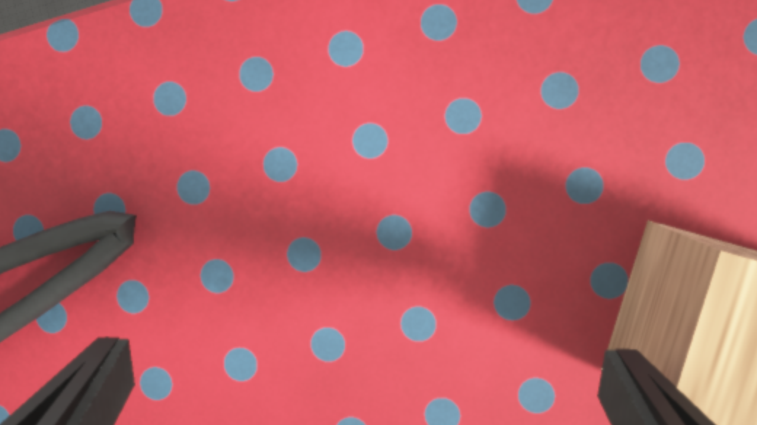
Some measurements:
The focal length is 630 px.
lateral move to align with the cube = 2 inches right
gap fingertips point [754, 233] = 3 inches
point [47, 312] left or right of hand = Left
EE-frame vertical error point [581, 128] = 1 inch up
